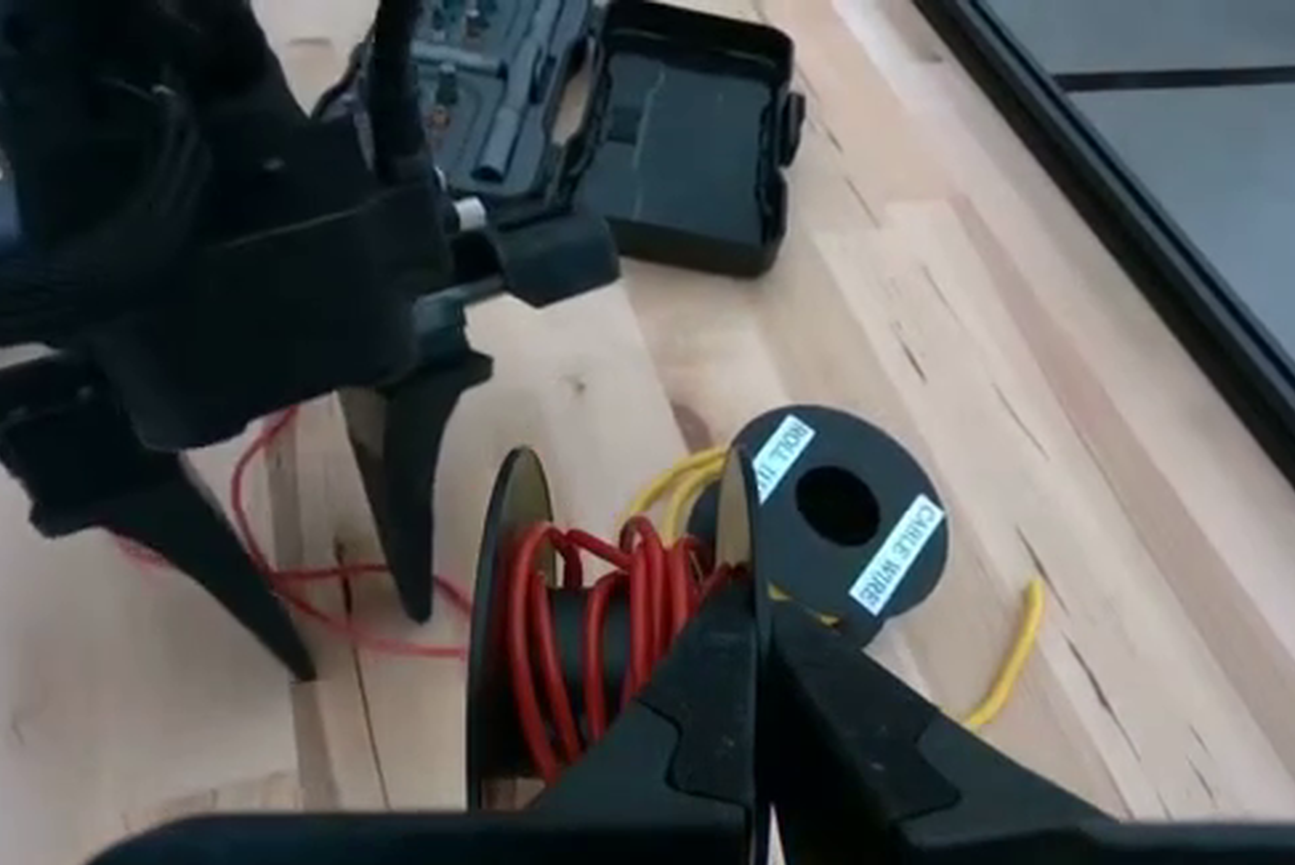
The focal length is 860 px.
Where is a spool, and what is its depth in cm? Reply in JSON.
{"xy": [852, 536], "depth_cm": 23.9}
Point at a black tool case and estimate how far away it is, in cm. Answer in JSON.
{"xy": [682, 150], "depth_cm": 37.1}
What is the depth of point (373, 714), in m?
0.228
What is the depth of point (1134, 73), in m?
2.068
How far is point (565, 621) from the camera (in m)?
0.115
